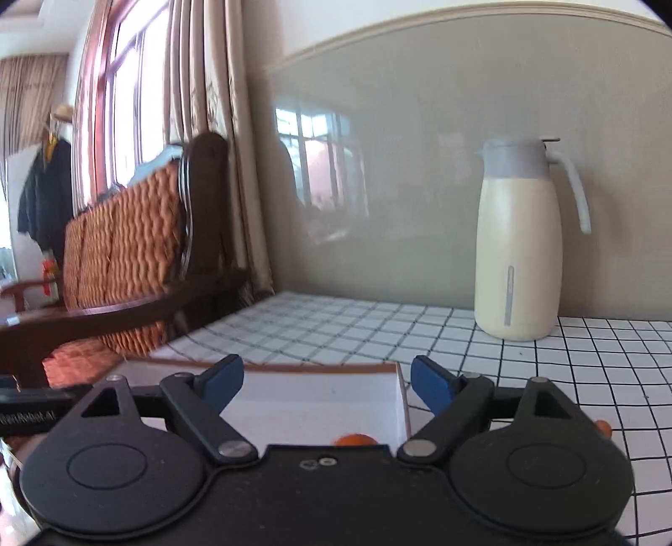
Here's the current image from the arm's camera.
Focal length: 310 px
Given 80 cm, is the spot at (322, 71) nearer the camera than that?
yes
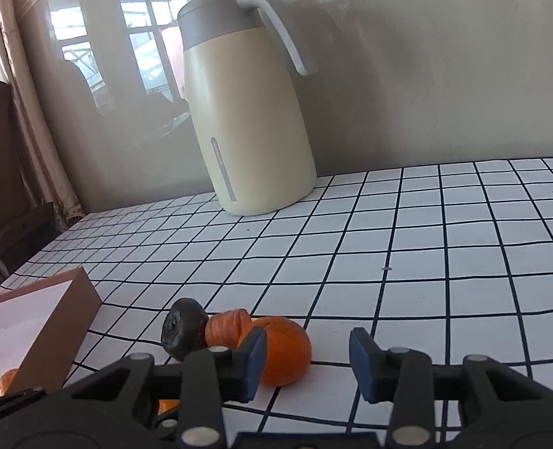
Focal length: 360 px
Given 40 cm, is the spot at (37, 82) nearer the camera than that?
no
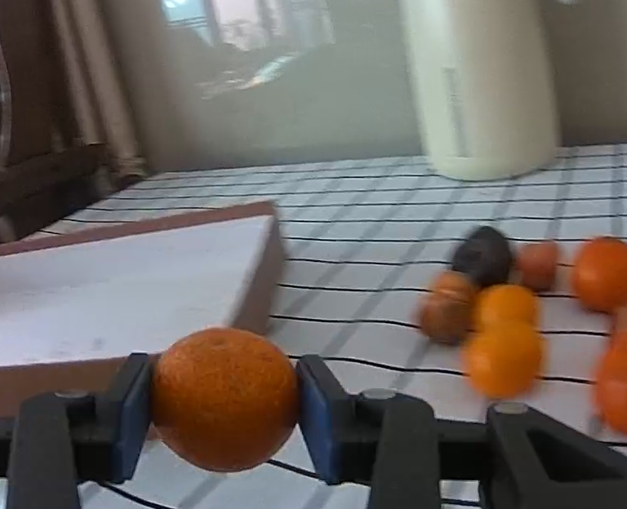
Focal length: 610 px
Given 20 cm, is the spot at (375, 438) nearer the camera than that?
yes
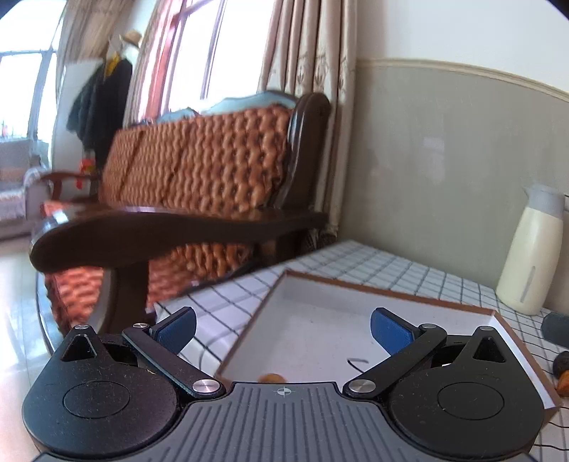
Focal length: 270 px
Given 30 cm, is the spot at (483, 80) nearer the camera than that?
no
